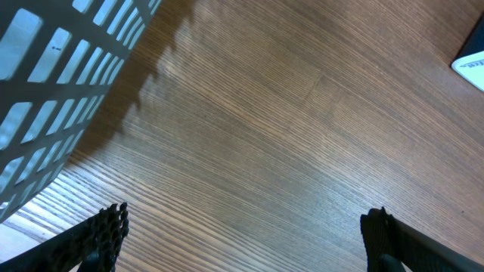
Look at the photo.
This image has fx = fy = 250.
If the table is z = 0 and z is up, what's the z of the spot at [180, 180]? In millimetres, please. 0 millimetres
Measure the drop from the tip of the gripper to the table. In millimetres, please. 200 millimetres
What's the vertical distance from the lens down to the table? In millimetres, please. 289 millimetres
